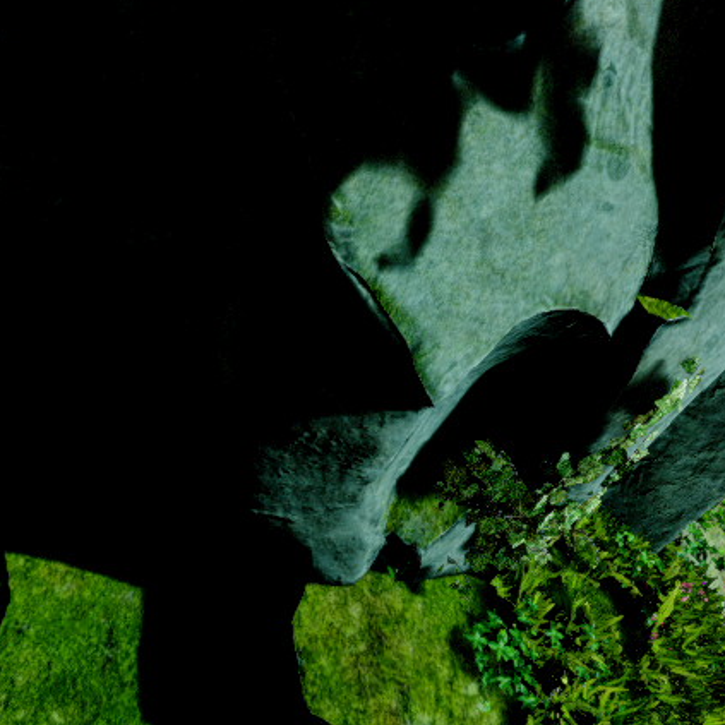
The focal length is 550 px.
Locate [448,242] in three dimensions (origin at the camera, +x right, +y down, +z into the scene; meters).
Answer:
(0.36, -0.51, 2.22)

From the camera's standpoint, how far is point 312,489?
10.7ft

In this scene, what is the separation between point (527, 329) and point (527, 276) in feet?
1.55

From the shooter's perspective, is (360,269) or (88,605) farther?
(88,605)

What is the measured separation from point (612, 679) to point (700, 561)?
2297 mm

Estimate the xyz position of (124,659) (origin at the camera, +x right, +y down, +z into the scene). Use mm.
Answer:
(-1556, 1944, 3976)

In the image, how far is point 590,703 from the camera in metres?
3.77

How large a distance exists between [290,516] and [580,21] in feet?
9.82

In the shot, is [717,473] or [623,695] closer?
[623,695]

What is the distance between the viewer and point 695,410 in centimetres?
435

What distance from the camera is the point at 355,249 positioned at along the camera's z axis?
2031 mm

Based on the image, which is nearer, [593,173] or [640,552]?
[593,173]

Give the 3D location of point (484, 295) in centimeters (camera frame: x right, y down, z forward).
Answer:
(56, -31, 242)

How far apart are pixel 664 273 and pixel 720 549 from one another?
4.15 m

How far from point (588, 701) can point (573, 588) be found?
820 millimetres

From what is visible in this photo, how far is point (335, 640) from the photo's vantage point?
359 cm

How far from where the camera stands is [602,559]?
4.74 m

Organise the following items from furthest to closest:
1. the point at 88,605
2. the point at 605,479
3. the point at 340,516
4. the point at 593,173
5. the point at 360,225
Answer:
the point at 88,605, the point at 605,479, the point at 340,516, the point at 593,173, the point at 360,225

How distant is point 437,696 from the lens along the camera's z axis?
3.51 meters

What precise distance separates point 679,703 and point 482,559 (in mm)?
1827

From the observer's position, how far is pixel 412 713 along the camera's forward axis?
11.1 ft

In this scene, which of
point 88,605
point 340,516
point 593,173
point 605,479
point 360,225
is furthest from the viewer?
point 88,605

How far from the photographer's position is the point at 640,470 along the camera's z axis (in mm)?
4689
